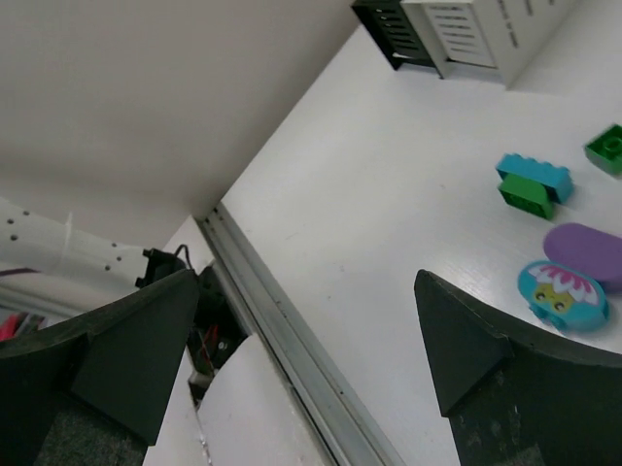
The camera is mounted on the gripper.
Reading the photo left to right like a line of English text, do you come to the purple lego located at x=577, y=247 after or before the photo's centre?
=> after
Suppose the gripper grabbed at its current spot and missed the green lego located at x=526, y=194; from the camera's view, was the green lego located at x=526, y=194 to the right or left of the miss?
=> right
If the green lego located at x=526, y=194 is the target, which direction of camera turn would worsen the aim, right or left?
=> left
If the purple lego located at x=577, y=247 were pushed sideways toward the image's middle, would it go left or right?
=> left
